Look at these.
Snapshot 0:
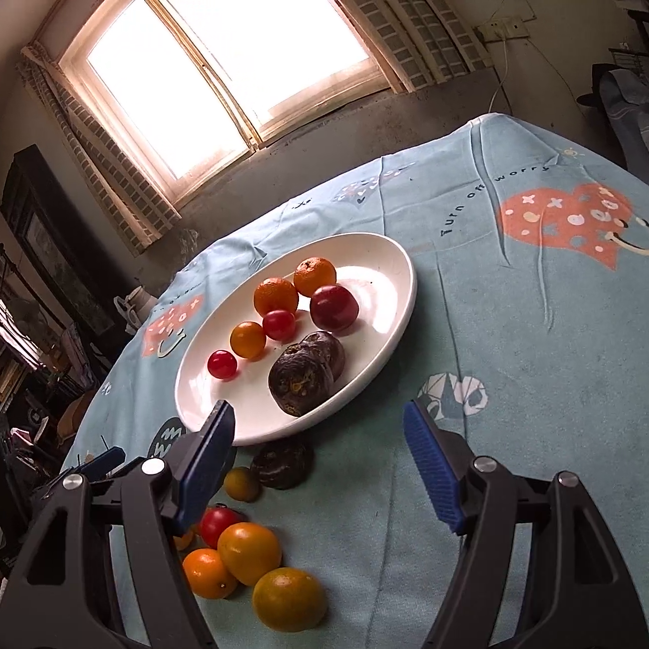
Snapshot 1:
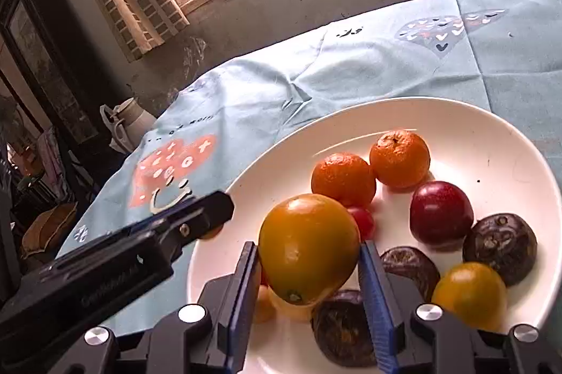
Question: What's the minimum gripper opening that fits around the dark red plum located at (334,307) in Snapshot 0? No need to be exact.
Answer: About 4 centimeters.

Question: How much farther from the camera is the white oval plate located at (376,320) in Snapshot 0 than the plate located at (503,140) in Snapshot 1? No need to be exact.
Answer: 5 centimeters.

